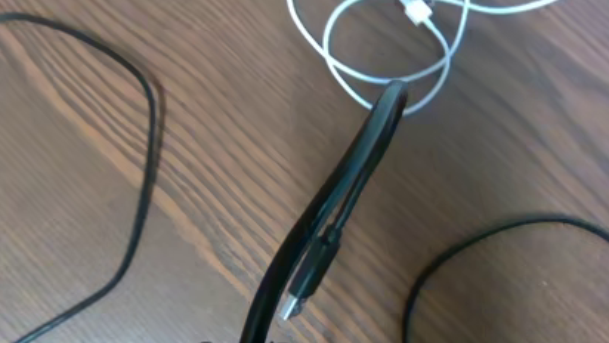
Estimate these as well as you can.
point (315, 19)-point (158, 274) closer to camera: point (158, 274)
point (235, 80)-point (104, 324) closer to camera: point (104, 324)
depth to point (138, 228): 11.3 inches
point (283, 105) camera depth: 12.9 inches
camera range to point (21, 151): 11.4 inches
